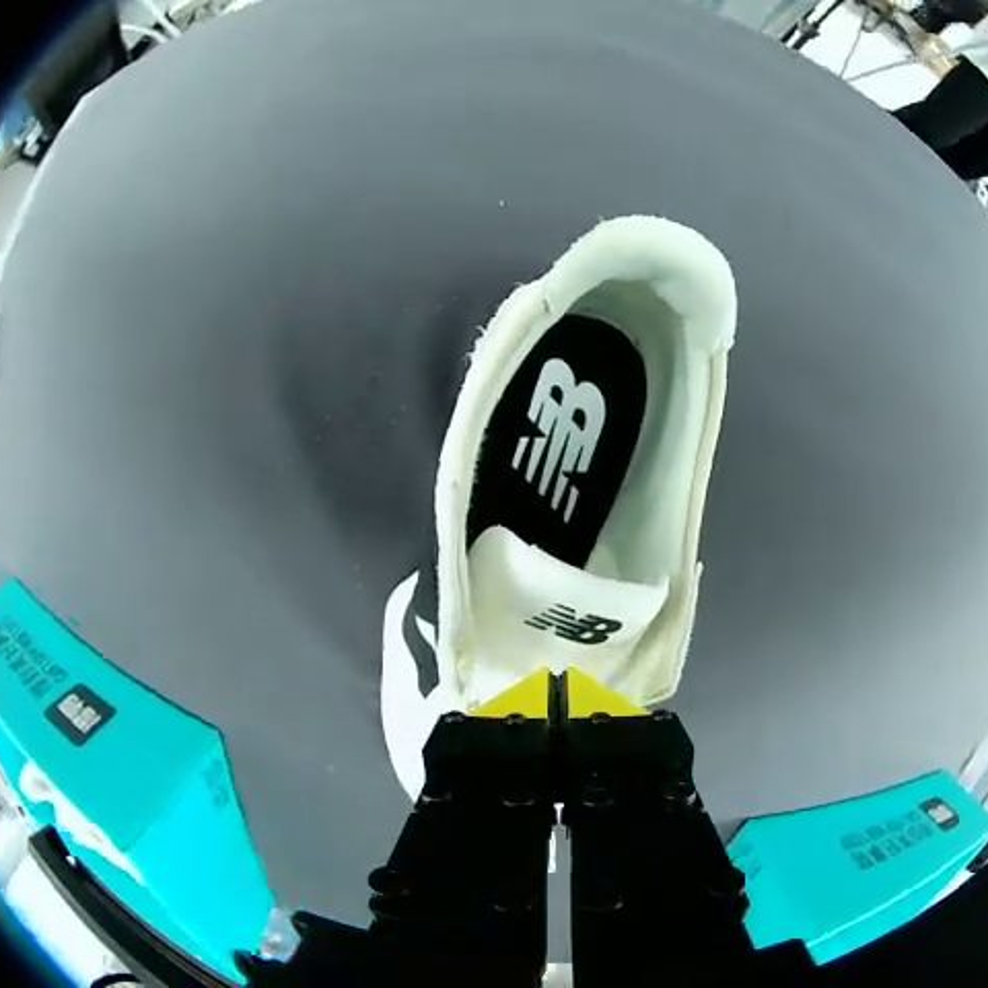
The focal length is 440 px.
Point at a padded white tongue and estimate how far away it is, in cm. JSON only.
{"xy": [544, 612], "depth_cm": 11.9}
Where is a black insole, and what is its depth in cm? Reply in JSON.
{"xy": [567, 420], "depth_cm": 16.1}
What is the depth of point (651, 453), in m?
0.150
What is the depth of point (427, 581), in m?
0.207
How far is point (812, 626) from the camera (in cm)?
23.9
